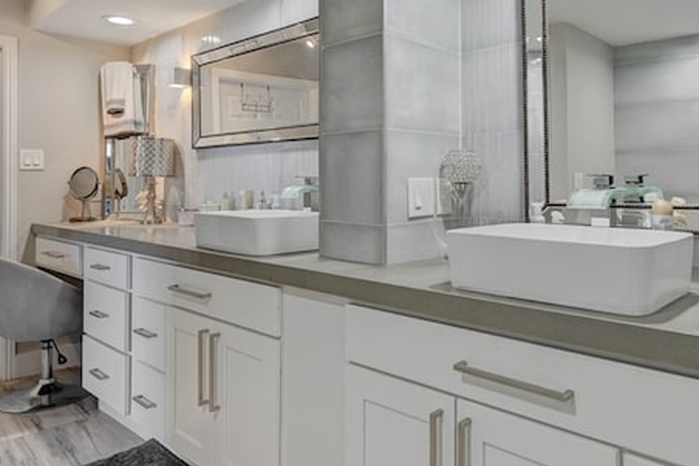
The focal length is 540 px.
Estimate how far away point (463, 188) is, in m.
1.83
